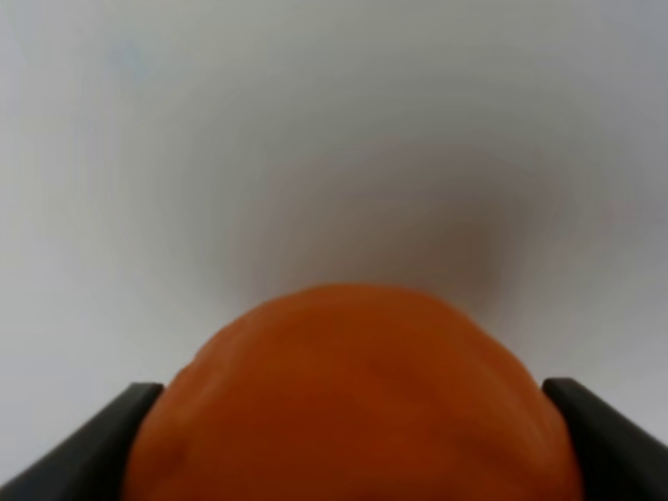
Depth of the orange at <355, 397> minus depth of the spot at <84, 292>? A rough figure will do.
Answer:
-6 cm
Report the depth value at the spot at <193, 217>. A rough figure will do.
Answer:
14 cm
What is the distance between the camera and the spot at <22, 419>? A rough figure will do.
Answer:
17 cm
